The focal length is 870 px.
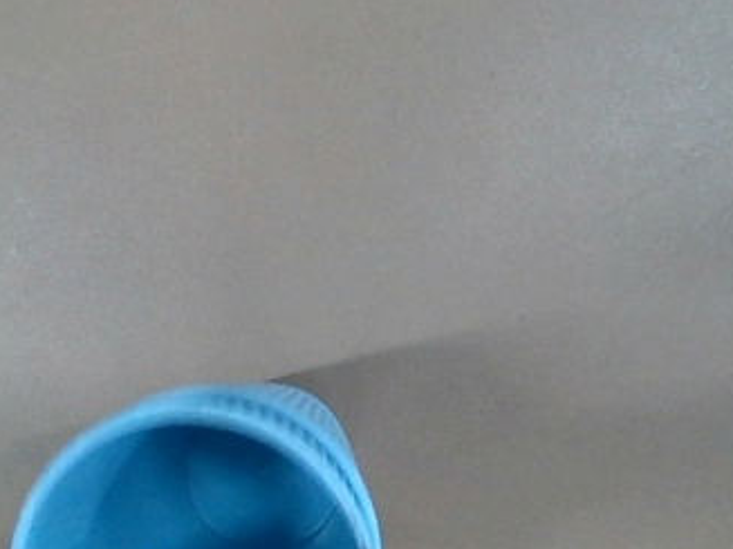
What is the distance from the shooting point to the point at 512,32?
0.30 m

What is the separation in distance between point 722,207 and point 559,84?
72 mm

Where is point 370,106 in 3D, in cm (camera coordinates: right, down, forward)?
(0.1, -5.9, 30.7)

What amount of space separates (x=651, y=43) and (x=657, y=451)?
144 mm

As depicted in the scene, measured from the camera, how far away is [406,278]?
30.9cm

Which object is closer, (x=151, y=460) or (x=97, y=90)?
(x=151, y=460)

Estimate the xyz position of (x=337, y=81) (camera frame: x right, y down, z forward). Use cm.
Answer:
(-1.0, -6.8, 30.8)

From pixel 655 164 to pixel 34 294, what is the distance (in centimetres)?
22.8

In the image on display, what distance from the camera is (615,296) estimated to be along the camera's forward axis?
0.31m

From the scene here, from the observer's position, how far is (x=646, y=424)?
30.8 centimetres

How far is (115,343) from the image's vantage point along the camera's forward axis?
316 mm

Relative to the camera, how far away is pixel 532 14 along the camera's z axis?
305mm

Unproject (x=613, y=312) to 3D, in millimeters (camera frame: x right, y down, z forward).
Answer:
(87, 14, 308)

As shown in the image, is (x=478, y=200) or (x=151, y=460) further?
(x=478, y=200)

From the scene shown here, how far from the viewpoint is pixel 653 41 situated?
11.96 inches

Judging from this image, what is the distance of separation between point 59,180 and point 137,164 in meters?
0.03

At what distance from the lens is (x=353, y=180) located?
1.012 feet

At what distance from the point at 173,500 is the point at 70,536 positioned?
0.07m

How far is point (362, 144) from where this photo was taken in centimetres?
30.8

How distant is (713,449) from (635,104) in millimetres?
125
